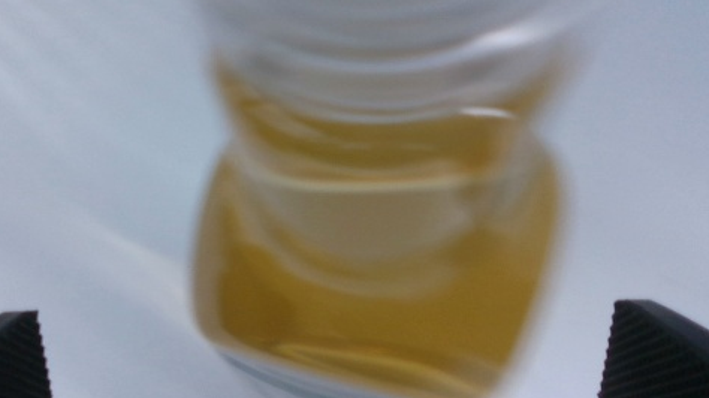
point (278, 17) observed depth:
30 cm
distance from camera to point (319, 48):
29 cm
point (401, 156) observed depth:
27 cm
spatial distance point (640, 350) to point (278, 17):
23 cm
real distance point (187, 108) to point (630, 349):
20 cm
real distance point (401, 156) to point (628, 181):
8 cm
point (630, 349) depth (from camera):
12 cm
